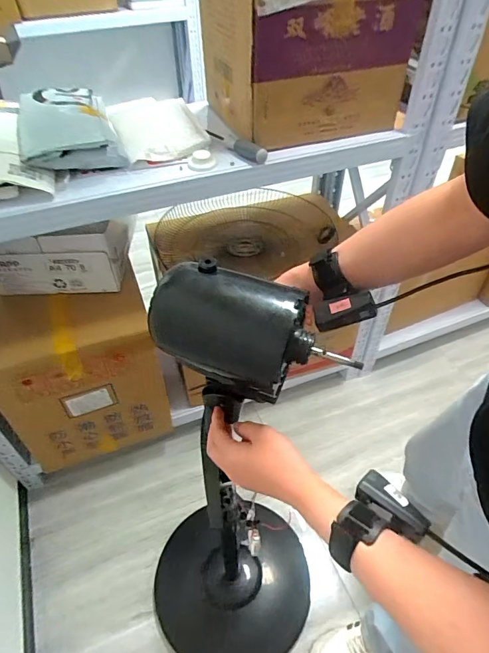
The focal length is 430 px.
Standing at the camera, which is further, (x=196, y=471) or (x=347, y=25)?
(x=196, y=471)

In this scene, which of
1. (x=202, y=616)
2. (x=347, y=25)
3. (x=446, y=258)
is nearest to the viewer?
(x=446, y=258)

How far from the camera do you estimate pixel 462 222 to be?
403 millimetres

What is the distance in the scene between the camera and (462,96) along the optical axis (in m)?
0.923

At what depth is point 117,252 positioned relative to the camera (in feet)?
3.509

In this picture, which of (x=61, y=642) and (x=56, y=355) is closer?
(x=56, y=355)

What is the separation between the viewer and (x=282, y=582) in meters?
1.117

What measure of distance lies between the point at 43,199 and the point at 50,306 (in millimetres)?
421

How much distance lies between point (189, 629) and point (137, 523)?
325 millimetres

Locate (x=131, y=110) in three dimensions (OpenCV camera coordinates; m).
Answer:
(-0.317, -0.604, 1.190)

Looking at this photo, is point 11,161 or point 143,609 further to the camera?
point 143,609

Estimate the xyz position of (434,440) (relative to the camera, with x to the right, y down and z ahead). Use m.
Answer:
(0.321, 0.192, 0.719)

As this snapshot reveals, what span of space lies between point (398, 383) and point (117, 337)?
109.7 centimetres

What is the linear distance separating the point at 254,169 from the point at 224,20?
0.318 metres

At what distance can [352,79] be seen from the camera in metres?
0.877

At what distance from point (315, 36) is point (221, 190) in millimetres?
336

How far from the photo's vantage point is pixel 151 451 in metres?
1.480

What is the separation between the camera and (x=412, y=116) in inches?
36.44

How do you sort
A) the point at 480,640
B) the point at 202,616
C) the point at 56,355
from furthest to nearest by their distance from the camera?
the point at 202,616
the point at 56,355
the point at 480,640

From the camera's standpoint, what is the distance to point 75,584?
116.9 centimetres

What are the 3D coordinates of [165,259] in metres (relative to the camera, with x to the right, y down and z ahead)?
(-0.231, -0.196, 1.237)

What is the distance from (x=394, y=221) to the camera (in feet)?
1.458

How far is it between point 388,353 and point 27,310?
121.8 cm
